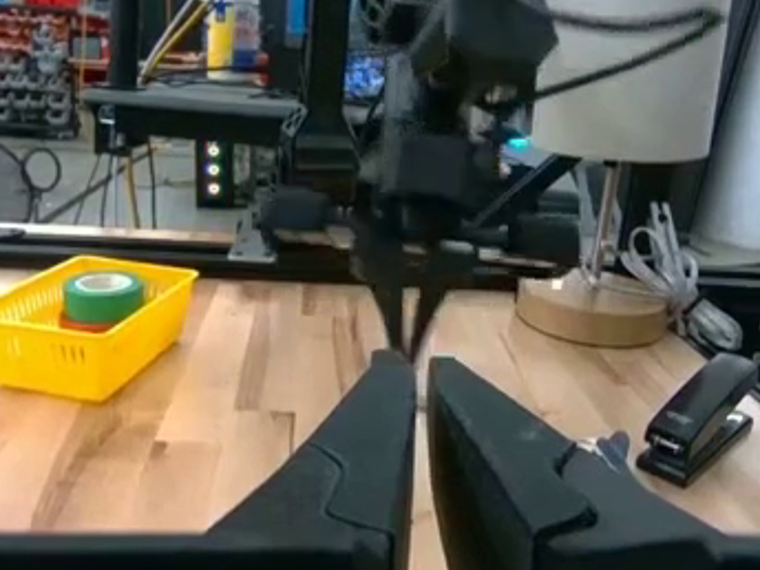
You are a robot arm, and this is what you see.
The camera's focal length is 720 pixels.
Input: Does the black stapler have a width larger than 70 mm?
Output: No.
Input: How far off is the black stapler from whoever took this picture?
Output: I'd estimate 424 mm.
